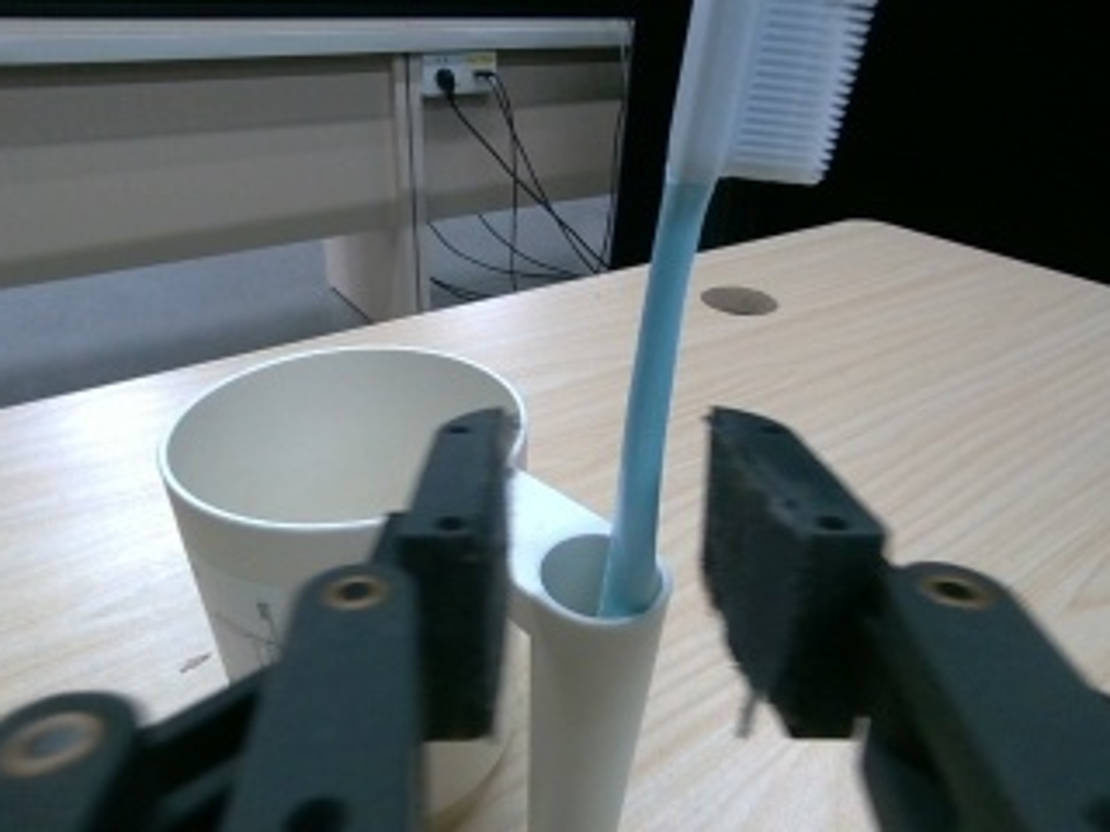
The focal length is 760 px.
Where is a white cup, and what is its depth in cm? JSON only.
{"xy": [296, 448], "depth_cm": 19.3}
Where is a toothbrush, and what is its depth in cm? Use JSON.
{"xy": [764, 91], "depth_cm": 7.9}
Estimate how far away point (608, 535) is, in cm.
12.9
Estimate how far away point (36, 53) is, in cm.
115.1
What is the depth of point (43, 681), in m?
0.218
